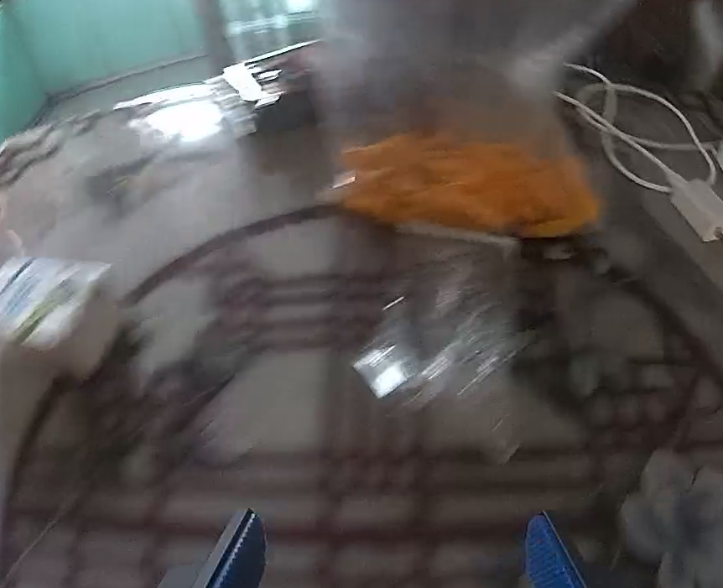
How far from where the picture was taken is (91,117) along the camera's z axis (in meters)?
0.496

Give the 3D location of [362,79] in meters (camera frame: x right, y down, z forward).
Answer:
(-0.001, -0.132, 0.296)

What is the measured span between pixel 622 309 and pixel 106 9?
2647mm

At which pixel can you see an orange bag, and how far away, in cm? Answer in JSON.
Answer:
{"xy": [470, 189], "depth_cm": 30.0}

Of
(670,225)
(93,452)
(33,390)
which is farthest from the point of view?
(670,225)

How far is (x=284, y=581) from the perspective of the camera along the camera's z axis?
0.206 metres

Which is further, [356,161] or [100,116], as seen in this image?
[100,116]

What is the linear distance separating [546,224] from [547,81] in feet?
0.285

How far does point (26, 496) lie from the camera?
9.43 inches

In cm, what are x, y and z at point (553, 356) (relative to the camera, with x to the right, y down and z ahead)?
(10.5, 3.2, 26.7)

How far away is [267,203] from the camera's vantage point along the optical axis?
362mm

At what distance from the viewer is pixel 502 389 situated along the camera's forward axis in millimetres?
257

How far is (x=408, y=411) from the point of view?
25.4cm

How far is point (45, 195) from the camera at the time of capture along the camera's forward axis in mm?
416

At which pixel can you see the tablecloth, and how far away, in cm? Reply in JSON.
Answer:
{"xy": [379, 482], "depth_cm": 23.2}

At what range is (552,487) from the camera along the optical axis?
22.2 centimetres

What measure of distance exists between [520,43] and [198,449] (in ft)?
0.926

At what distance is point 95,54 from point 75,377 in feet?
8.602

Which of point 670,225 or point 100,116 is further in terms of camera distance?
point 100,116
